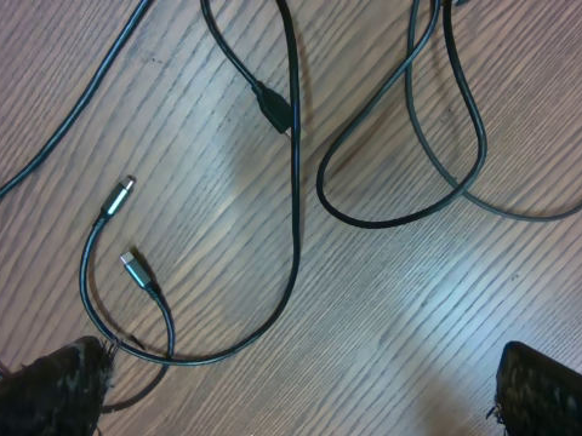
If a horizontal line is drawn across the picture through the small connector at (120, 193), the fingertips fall below it.
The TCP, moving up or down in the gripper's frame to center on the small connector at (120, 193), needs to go 2.8 centimeters down.
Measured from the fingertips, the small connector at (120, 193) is 22.7 centimeters away.
